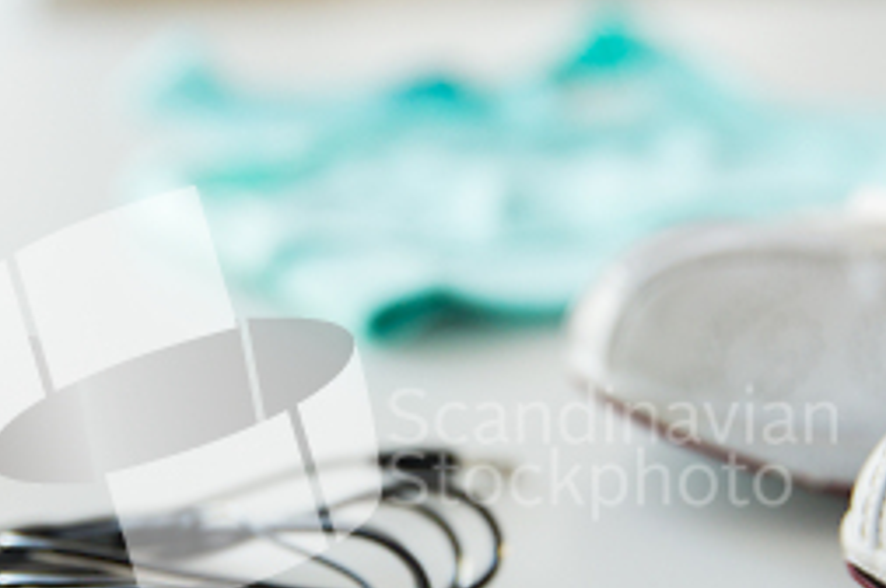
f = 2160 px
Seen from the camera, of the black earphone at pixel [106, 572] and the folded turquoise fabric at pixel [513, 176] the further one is the folded turquoise fabric.
